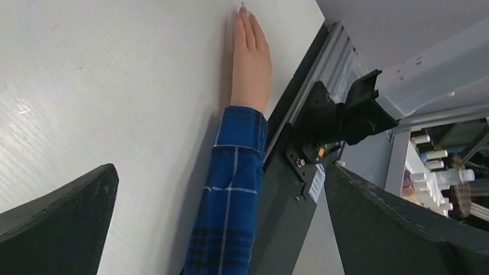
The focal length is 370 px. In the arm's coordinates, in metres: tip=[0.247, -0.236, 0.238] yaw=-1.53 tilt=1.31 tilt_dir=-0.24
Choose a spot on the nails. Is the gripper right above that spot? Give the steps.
Nails: at (242, 10)
Where the gripper would land: (27, 208)
Error right in the picture ≈ 0.235 m
Error up in the picture ≈ 0.294 m
Picture right, in the arm's axes = (cos(yaw), sin(yaw)) = (cos(-1.53), sin(-1.53)) = (0.041, -0.999)
Picture up, in the arm's axes = (-sin(yaw), cos(yaw)) = (0.999, 0.041)
Move = error right × picture right + error up × picture up = 0.235 × (0.041, -0.999) + 0.294 × (0.999, 0.041) = (0.303, -0.223) m
Goal = tip + move = (0.247, -0.236) + (0.303, -0.223) = (0.550, -0.459) m
Length of the move = √(0.303² + (-0.223)²) = 0.376 m
Lined up (within 0.02 m)? 0.376 ≥ 0.02, so no
